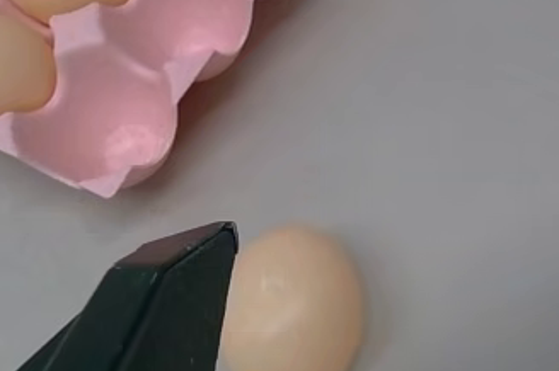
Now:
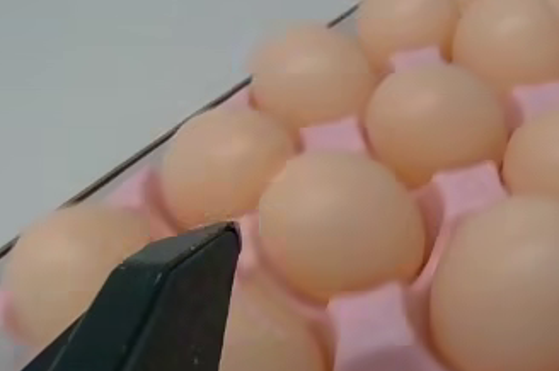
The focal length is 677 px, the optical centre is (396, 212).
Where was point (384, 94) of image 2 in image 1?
out of view
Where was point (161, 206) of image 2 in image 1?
out of view
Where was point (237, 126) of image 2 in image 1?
out of view
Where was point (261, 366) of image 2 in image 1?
out of view
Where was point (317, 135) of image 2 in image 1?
out of view
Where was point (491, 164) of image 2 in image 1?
out of view
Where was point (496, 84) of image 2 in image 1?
out of view
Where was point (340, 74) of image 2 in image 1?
out of view
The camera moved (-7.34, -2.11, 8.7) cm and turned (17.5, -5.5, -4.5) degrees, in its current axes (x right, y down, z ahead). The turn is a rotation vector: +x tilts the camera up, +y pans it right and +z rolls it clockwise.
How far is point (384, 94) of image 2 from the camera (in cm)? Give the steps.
In image 1: out of view, so can't triangulate
Depth ≈ 18.6 cm
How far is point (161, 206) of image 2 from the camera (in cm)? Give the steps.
In image 1: out of view, so can't triangulate
Depth ≈ 18.0 cm
